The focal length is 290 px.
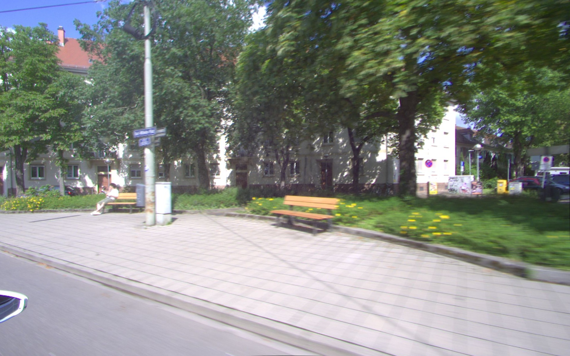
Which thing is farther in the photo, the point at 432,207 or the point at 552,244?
the point at 432,207

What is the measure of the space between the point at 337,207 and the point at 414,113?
546 centimetres

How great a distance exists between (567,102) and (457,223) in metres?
40.8

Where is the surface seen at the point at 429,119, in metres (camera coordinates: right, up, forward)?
(9.93, 4.28, 20.10)

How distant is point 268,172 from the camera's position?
32.5 metres

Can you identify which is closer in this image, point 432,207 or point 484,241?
point 484,241

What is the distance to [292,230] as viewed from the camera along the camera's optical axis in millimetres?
7750

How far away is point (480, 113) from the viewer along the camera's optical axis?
3750 centimetres

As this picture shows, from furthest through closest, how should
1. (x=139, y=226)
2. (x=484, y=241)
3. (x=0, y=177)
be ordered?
(x=0, y=177) > (x=139, y=226) > (x=484, y=241)

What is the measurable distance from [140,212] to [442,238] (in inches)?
461

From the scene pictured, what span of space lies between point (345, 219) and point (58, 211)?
1389 centimetres

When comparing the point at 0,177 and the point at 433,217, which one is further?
the point at 0,177

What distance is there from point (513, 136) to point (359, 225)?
40684 millimetres

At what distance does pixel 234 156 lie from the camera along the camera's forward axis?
32.4 m

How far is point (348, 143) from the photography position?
95.0ft

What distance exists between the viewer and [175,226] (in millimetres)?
9046

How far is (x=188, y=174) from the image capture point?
34.4 metres

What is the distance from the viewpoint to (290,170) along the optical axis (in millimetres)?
31837

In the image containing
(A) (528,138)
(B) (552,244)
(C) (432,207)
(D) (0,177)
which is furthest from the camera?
(A) (528,138)

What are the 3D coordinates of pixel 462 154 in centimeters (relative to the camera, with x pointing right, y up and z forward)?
(2266, 354, 3721)

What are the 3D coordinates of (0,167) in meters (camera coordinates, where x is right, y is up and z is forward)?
(-28.96, 1.60, 29.67)

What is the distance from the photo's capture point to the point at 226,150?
26.9 metres

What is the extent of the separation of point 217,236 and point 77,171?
3281 centimetres
